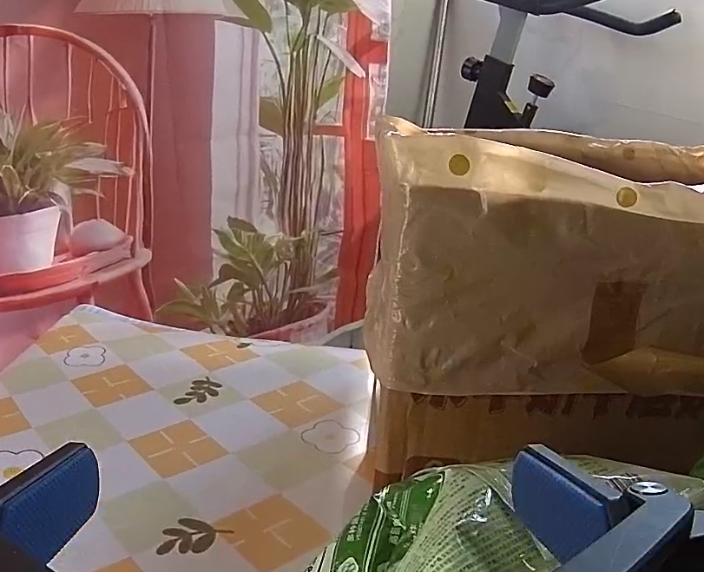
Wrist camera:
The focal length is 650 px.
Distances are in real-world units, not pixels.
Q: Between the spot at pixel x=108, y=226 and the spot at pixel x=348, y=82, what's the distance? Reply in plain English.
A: That's roughly 20.0 inches.
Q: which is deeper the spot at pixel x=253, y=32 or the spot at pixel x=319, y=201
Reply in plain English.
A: It would be the spot at pixel x=319, y=201.
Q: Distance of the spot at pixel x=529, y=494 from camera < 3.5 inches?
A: No.
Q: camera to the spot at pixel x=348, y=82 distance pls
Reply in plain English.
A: 44.7 inches from the camera.
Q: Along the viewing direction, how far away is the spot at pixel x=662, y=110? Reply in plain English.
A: That's 51.5 inches.
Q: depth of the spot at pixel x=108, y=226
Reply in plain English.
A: I'd say 34.9 inches.
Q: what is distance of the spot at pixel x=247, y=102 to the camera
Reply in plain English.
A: Depth: 39.4 inches.
